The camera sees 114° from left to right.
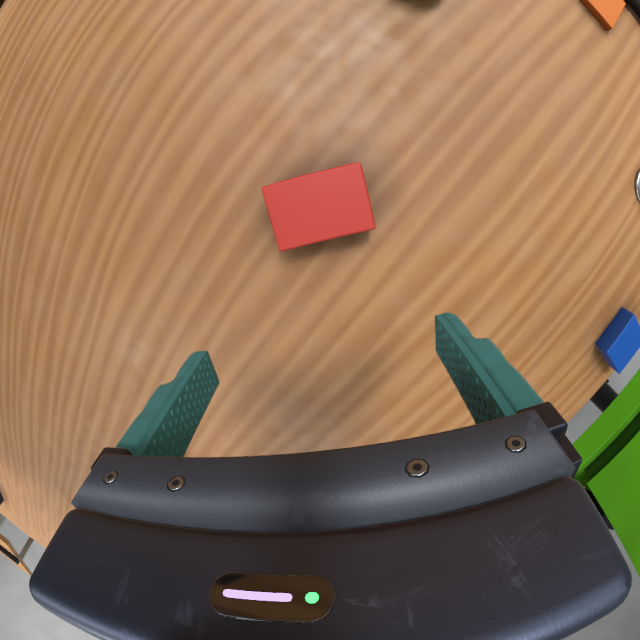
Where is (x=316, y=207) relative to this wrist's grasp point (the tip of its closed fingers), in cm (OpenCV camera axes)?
(-0.3, -10.2, 8.6)

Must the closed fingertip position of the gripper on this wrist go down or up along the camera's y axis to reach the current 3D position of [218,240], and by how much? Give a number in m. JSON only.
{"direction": "up", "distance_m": 0.089}

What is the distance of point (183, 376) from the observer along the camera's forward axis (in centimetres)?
13.1

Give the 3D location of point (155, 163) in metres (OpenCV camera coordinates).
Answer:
(-0.157, -0.149, 0.253)

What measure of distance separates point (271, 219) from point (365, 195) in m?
0.076

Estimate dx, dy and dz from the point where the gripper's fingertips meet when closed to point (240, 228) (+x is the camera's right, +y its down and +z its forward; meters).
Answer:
(-0.073, -0.099, 0.127)

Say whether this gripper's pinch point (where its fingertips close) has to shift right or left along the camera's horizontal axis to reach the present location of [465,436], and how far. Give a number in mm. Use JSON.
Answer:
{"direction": "right", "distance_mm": 29}

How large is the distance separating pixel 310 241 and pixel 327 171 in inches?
2.25

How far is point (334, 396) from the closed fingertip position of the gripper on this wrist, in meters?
0.211

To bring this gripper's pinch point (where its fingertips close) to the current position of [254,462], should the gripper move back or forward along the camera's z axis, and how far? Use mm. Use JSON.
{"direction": "back", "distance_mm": 89}

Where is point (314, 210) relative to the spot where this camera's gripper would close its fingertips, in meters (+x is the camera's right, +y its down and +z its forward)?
(-0.005, -0.100, 0.087)

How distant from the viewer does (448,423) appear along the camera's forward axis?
1.200 feet

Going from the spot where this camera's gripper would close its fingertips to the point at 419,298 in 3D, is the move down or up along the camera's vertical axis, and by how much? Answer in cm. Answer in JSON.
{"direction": "up", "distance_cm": 3.6}

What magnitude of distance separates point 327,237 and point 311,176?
0.164 ft

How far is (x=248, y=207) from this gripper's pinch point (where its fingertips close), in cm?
17.8

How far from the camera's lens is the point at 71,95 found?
0.700ft

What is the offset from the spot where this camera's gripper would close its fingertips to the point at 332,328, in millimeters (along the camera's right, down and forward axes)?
(12, -7, 165)

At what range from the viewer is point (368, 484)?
5.3 cm

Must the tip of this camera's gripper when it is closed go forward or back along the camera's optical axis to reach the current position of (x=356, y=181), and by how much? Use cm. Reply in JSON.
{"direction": "forward", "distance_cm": 7.7}

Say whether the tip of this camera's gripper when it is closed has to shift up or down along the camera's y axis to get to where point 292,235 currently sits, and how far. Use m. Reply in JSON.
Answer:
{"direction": "up", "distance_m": 0.082}
